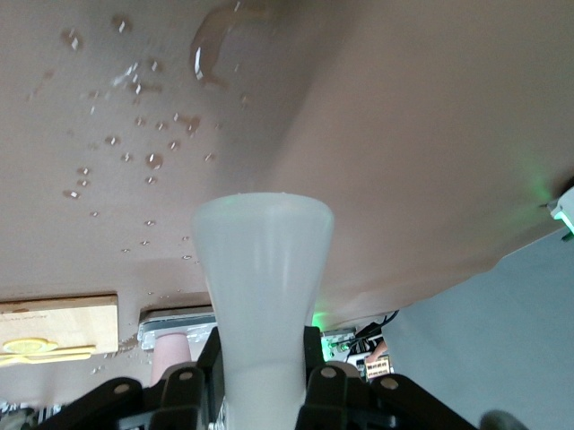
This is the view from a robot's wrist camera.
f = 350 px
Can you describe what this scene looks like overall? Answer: The view looks across a pale surface with liquid spilled on it, and a translucent whitish container stands out in the middle between black gripper parts. A light wooden board with yellow utensils is at the left, and a blue-grey area, cables and some green light are toward the right.
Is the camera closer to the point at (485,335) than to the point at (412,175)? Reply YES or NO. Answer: NO
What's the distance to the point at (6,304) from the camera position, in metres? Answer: 0.440
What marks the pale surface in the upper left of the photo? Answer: Scattered liquid droplets and a small puddle
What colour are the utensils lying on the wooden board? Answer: They are yellow.
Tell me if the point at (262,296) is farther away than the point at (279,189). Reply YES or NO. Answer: NO
